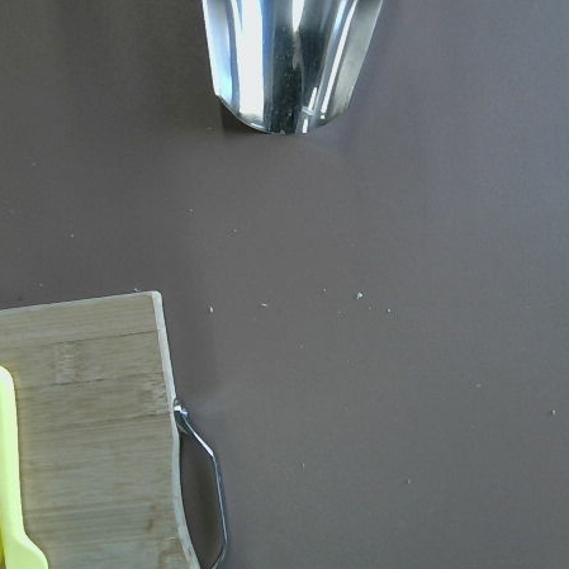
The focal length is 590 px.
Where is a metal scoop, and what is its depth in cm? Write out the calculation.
Position in the image: (289, 37)
Edge pixels: (209, 53), (365, 53)
Size in pixels = 365 − 209 = 156 px
Real size ≈ 7.7 cm
Depth = focal length × real size / size in pixels = 590 × 7.7 / 156 = 29.1 cm
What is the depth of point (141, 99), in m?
0.32
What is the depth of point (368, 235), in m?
0.32
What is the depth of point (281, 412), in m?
0.33
